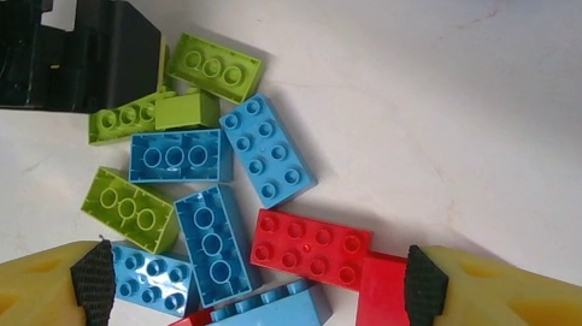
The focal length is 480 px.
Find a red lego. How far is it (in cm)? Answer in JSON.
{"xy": [321, 252], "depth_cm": 25.8}
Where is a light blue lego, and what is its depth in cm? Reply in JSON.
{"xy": [294, 309], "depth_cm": 24.4}
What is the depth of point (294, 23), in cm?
31.4
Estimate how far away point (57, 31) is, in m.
0.24
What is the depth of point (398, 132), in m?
0.28
